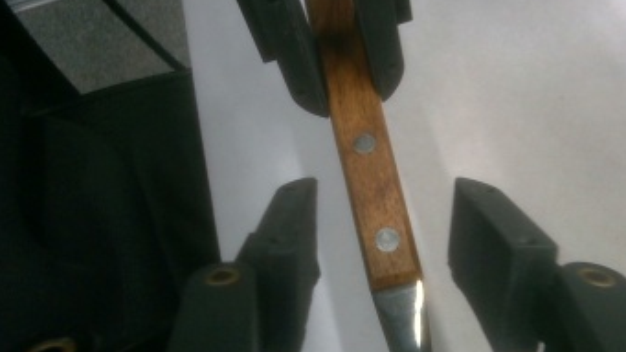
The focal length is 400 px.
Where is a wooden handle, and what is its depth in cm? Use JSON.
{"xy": [382, 222], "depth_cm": 9.7}
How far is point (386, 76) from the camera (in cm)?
11.0
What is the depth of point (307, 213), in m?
0.090
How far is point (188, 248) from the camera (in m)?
0.198
